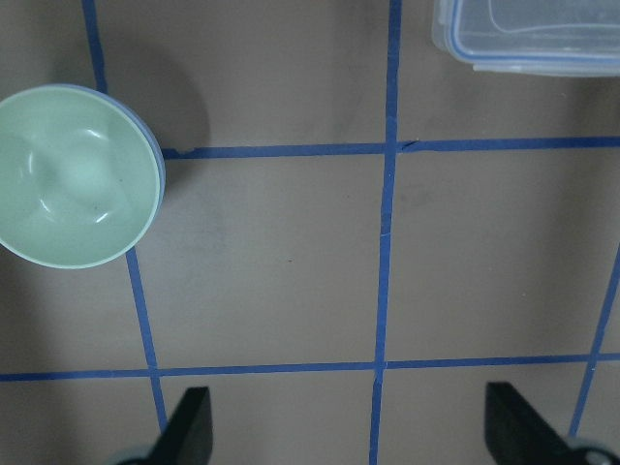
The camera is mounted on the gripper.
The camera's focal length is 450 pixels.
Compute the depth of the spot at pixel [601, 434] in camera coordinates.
Its depth is about 538 millimeters.
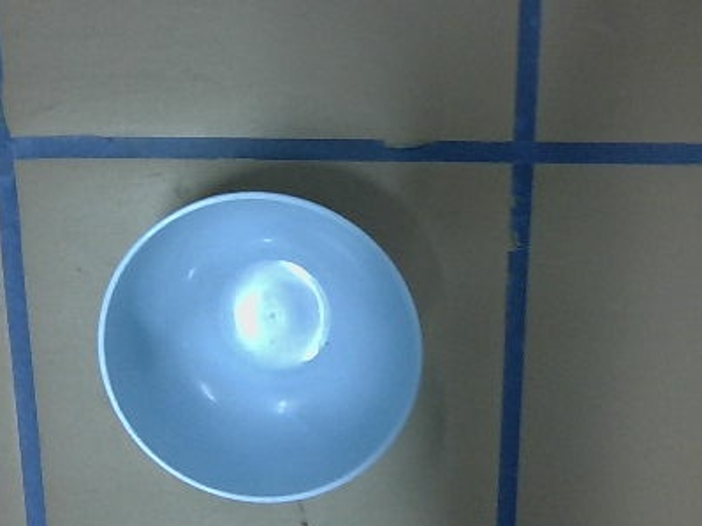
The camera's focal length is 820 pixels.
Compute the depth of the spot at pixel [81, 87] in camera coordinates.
Its depth is about 370 millimeters.
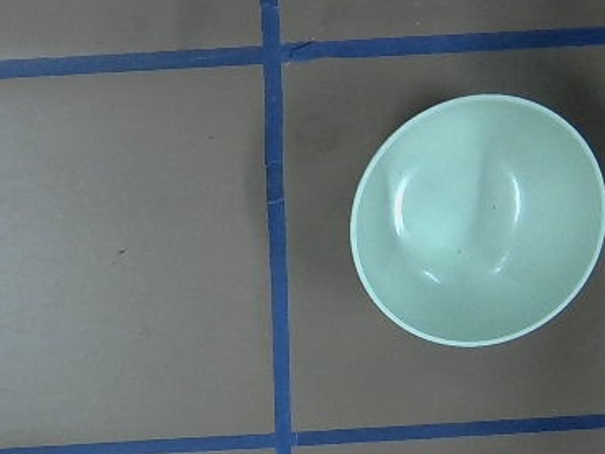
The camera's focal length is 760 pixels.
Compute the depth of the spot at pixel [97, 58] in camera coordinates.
Its depth is about 421 millimeters.
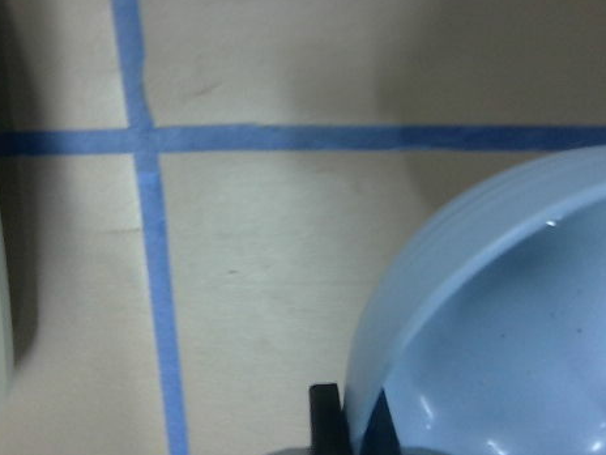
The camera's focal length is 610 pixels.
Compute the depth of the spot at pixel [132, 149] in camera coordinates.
Its depth is about 233 millimeters.
